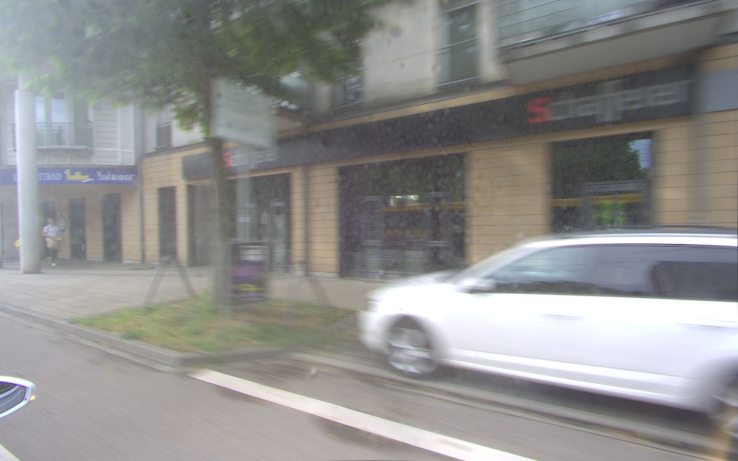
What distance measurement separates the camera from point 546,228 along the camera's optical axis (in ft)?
25.1

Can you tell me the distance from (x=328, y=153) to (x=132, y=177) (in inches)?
394

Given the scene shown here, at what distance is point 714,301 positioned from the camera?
8.99 feet

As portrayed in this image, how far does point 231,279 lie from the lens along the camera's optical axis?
5106 millimetres

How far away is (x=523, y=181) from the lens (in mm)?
7850

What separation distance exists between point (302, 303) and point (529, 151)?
5435 mm

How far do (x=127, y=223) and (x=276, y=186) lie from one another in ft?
22.8

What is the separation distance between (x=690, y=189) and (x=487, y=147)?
360 cm

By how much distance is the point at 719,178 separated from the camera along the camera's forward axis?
6280mm

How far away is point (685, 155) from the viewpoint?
648cm

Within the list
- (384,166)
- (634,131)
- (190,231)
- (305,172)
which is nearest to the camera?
(634,131)

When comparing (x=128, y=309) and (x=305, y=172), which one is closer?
(x=128, y=309)

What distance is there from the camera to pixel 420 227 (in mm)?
17540

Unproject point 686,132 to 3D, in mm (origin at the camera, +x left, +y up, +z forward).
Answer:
(-5452, 1743, 6490)

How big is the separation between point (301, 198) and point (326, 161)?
1.37 metres

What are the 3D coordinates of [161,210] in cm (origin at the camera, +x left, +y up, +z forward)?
(831, 104, 1506)

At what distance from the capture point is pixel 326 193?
10.6 meters

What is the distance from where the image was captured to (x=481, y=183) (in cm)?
831

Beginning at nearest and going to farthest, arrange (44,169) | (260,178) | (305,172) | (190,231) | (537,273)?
(537,273)
(305,172)
(260,178)
(190,231)
(44,169)

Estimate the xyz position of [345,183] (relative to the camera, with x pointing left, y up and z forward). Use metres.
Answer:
(0.68, 1.47, 10.69)

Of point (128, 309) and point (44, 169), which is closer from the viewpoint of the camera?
point (128, 309)

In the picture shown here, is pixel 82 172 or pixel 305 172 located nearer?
pixel 305 172

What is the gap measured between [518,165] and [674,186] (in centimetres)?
264
